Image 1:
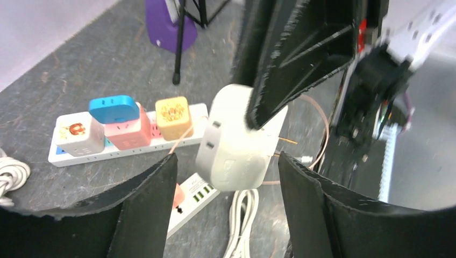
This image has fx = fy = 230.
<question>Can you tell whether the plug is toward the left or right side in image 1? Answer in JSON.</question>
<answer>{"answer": "left"}</answer>
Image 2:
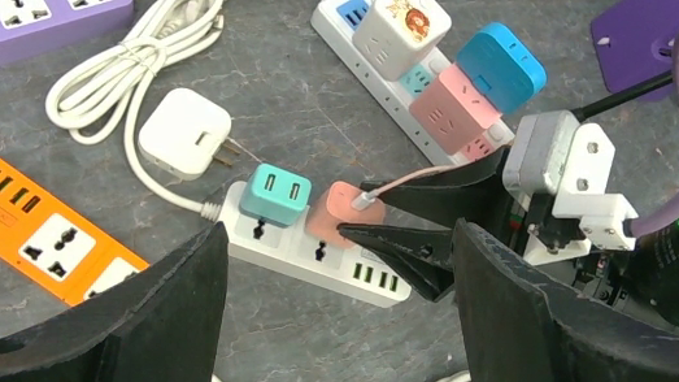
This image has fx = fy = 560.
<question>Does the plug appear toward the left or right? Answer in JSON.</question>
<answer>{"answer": "left"}</answer>
